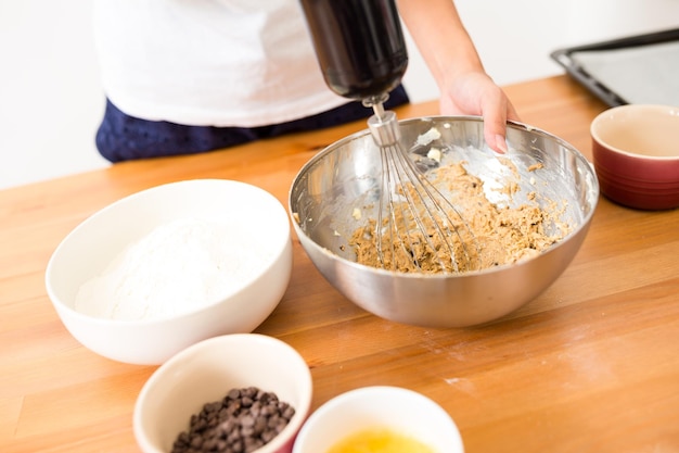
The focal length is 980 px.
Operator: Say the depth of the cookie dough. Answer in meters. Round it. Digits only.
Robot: 0.88
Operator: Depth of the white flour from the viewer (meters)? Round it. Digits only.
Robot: 0.82
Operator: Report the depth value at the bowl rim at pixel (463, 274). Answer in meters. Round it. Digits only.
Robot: 0.71
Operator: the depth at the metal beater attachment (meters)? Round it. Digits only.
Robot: 0.83
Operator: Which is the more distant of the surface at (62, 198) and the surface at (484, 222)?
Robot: surface at (62, 198)
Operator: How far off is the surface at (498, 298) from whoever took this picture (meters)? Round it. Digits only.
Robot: 0.73
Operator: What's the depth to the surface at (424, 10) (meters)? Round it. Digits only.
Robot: 1.00
